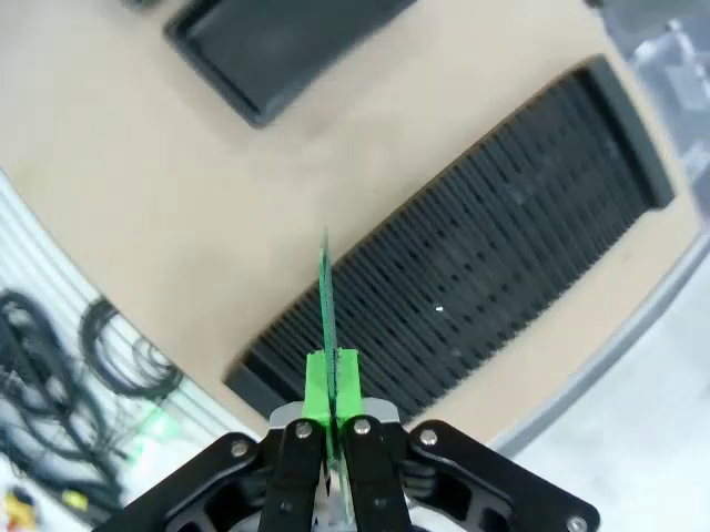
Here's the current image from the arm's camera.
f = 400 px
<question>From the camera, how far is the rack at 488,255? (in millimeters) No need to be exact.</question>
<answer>362 millimeters</answer>
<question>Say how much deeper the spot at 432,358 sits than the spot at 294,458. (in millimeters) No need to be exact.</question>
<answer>295 millimeters</answer>
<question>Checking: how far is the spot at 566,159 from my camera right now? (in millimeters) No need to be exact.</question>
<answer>339 millimeters</answer>
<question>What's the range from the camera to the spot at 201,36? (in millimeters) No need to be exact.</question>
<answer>301 millimeters</answer>
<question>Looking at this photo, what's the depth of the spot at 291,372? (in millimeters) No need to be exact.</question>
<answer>377 millimeters</answer>
